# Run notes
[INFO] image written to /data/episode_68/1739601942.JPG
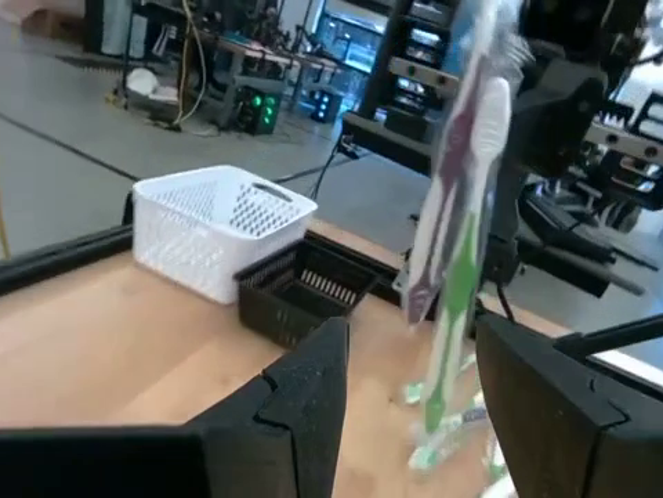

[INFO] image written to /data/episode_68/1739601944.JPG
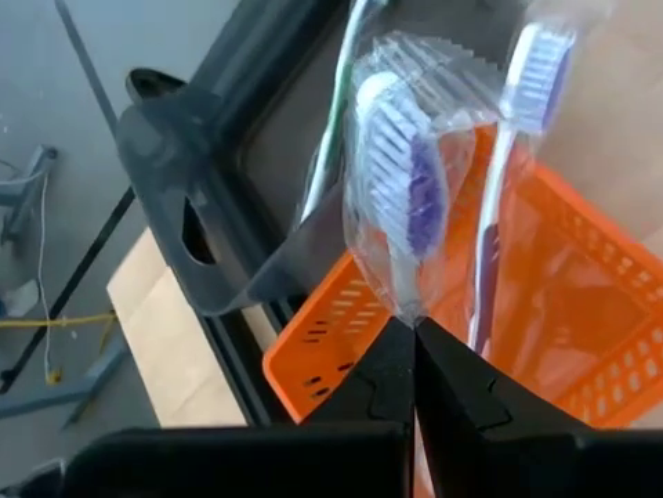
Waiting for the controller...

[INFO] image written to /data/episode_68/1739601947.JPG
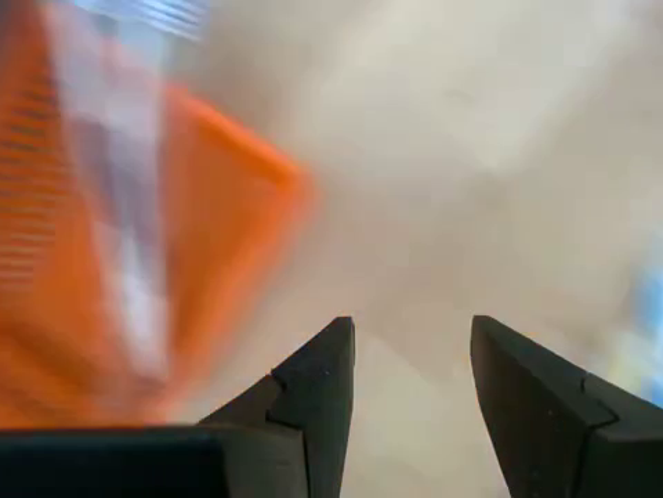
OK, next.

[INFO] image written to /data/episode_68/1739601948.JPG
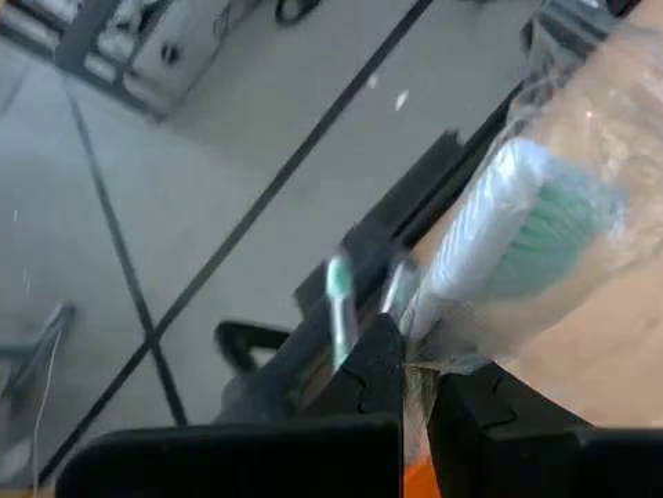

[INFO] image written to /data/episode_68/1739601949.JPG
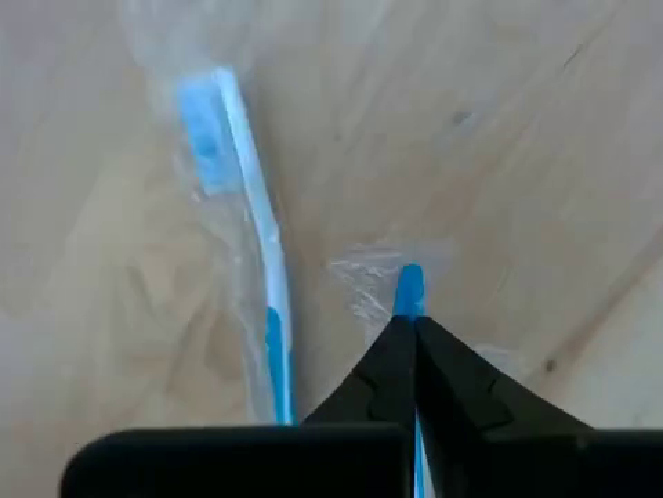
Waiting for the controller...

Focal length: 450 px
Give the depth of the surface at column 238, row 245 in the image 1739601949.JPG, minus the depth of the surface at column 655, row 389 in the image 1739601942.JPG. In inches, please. -16.2 in
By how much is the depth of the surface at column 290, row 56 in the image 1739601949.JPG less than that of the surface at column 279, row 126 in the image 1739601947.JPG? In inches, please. 3.2 in
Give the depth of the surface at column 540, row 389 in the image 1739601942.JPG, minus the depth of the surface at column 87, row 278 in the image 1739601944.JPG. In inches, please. -82.9 in
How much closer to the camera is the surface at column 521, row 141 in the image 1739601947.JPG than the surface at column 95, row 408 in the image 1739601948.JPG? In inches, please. 76.1 in
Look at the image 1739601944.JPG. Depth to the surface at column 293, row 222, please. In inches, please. about 11.2 in
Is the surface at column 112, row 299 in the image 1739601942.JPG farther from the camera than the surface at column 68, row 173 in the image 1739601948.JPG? nope
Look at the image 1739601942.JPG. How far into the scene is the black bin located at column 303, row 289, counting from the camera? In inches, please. about 21.9 in
